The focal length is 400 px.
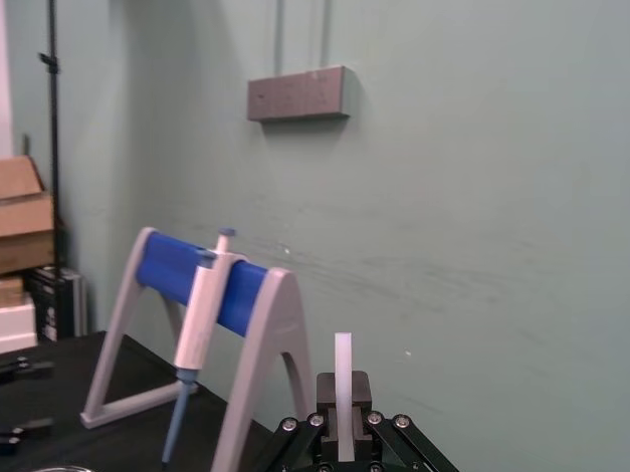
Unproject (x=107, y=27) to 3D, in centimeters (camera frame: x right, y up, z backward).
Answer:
(-72.3, 72.6, -137.9)

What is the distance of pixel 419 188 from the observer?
68.5cm

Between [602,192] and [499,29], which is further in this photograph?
[499,29]

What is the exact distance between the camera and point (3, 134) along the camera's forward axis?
7.022 feet

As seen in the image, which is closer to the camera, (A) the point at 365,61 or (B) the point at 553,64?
(B) the point at 553,64

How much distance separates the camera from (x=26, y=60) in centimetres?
193.2

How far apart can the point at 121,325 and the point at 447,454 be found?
0.58 m

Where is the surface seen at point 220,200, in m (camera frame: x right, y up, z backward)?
(-0.245, 0.093, -1.032)

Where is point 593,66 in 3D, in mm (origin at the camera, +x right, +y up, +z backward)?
(371, 226, -523)

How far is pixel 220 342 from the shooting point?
1.06 metres

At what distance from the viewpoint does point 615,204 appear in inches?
20.21

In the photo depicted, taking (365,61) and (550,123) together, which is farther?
(365,61)

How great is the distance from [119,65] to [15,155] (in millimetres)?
1268

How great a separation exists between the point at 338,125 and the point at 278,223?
10.17 inches

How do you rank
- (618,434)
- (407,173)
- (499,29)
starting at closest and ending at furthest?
(618,434)
(499,29)
(407,173)

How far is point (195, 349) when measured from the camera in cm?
39.3

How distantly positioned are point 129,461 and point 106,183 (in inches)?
47.57

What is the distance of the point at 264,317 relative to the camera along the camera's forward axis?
0.36m

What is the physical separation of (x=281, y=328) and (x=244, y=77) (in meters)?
0.75

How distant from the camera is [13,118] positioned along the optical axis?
6.948 feet

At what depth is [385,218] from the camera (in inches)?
28.77

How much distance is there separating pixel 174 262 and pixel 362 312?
405 mm

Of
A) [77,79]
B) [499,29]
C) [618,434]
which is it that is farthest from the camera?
[77,79]
